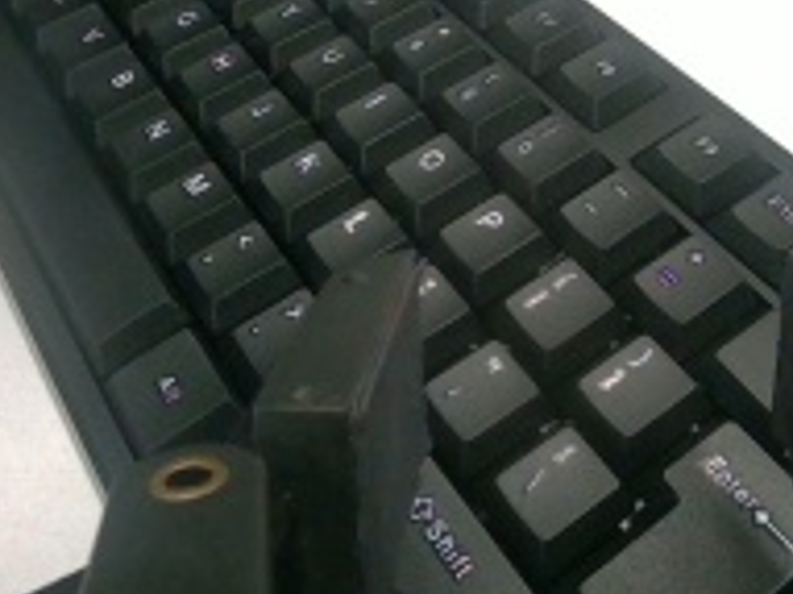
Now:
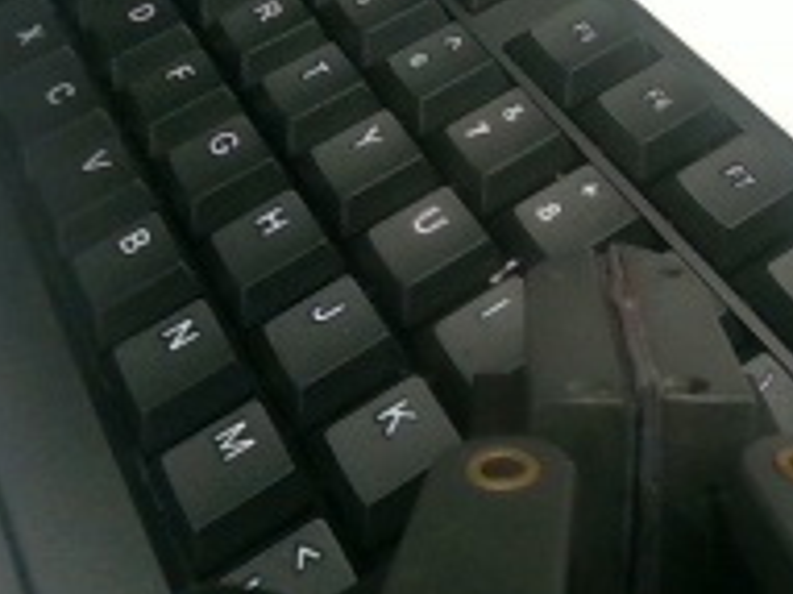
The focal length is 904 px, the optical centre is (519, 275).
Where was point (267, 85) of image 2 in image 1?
out of view
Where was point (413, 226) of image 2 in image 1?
[321, 58]
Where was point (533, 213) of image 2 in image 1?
[404, 46]
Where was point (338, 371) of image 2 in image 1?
[267, 143]
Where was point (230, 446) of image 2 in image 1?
[192, 189]
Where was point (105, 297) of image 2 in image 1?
[102, 112]
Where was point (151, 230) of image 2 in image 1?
[134, 72]
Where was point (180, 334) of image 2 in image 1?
[156, 129]
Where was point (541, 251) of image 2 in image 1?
[409, 68]
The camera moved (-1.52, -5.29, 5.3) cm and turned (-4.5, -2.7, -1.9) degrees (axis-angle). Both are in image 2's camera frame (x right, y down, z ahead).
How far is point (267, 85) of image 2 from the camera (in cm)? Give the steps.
Match in image 1: out of view, so can't triangulate
Estimated depth ≈ 14.6 cm
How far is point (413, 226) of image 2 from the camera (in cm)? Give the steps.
Match in image 1: (321, 58)
Lens distortion: small
Corrected for the turn = (321, 58) rotated by (4.5, 2.7, 1.9) degrees = (370, -22)
Disparity in y = -22 - 226 = -248 px
Pixels from centre = -22 - 275 = -297 px
Depth = (focal length × move down - pixels from centre × move ahead) / disparity = (904 × (-5.29) - (-297) × 5.3) / (-248) = (-4782.16 - (-1574.1)) / (-248) = -3208.06 / (-248) = 12.9 cm
